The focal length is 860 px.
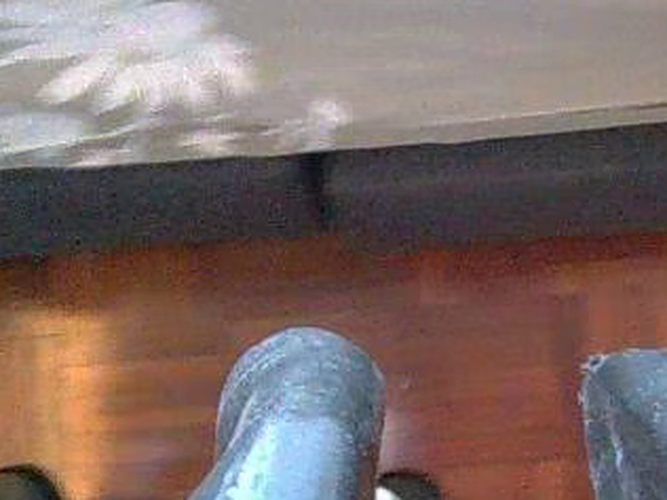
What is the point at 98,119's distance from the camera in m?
0.413

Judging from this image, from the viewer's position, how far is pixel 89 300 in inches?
27.46

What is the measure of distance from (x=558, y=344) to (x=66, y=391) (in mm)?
396

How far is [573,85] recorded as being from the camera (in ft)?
1.324

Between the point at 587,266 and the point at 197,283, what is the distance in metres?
0.319

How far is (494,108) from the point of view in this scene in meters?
0.420

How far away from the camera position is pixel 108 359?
0.692m

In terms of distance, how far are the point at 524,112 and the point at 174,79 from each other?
0.169 m

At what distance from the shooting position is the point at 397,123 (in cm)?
43.0

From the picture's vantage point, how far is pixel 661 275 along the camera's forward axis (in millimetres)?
675

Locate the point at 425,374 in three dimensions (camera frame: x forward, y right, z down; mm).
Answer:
(680, 74, 102)

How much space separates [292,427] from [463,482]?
2.060 feet

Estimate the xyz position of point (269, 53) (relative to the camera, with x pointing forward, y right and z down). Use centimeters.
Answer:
(37.3, -2.7, -8.2)

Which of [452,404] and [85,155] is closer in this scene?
[85,155]

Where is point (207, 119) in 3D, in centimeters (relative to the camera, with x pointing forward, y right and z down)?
(42.1, -5.9, -6.1)

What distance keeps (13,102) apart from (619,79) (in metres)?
0.276

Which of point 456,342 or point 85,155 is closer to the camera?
point 85,155

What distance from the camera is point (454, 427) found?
0.673m

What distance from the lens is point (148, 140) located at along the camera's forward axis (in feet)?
1.435

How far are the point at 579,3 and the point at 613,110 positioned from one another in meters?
0.097
